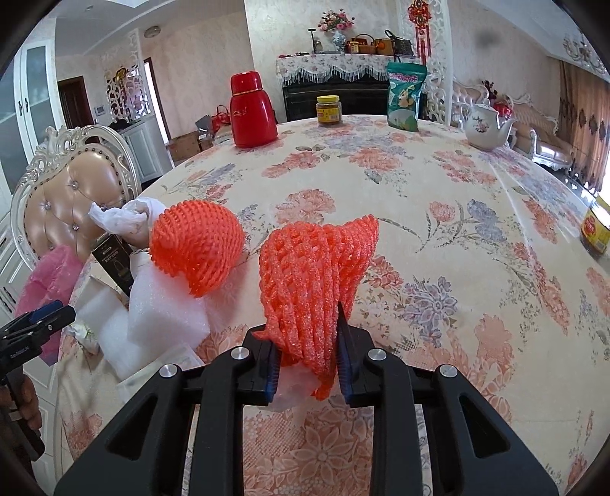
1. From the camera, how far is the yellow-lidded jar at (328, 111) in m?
roughly 0.687 meters
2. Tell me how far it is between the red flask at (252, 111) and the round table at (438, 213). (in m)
roughly 0.550 meters
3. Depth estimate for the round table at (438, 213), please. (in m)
roughly 0.308 meters
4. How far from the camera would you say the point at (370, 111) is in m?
roughly 2.041 meters
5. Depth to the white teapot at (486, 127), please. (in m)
roughly 0.469 meters
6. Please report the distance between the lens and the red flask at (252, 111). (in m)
roughly 0.565 meters
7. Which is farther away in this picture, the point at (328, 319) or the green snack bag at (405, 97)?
the green snack bag at (405, 97)
